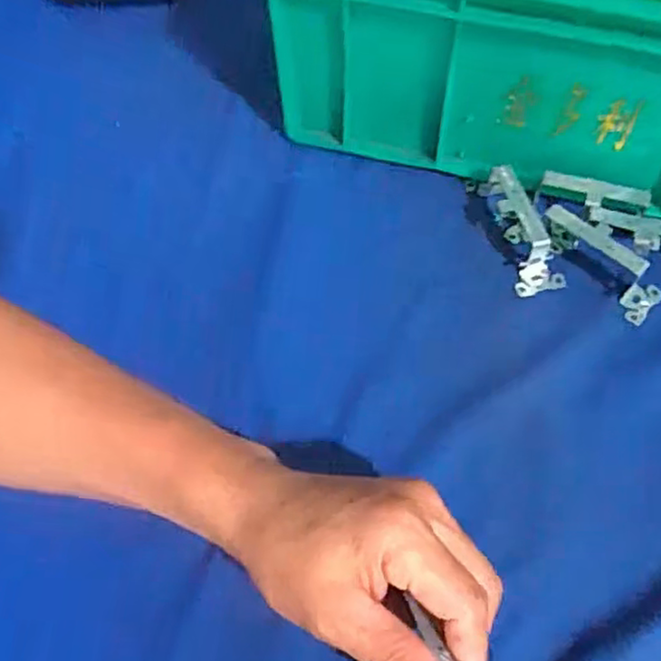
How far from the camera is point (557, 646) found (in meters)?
0.313

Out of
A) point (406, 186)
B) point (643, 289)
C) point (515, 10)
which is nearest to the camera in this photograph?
point (515, 10)

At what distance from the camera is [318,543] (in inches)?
10.71

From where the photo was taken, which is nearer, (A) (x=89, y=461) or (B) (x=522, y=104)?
(A) (x=89, y=461)

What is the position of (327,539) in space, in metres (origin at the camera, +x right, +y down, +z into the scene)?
(-0.001, 0.087, 0.271)

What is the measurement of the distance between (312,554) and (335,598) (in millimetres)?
20

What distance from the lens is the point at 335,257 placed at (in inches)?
19.19

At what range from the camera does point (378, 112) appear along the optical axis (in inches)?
18.50

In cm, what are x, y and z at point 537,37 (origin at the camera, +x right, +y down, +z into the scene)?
(11.7, -16.2, 38.1)

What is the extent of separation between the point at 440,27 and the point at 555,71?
7.2 centimetres

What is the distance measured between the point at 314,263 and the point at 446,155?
121 mm

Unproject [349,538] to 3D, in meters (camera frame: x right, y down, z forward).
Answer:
(0.008, 0.085, 0.268)

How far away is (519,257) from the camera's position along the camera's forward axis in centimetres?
44.3

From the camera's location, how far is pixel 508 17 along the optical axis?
375 mm

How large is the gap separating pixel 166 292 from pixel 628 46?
0.330 metres

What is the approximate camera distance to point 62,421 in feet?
1.074

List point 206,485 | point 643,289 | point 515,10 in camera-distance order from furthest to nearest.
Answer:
point 643,289 → point 515,10 → point 206,485

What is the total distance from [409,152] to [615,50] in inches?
6.11

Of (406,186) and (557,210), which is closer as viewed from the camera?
(557,210)

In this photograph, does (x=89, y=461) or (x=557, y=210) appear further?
(x=557, y=210)

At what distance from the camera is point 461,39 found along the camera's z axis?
0.399 meters

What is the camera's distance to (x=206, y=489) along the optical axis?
0.311m
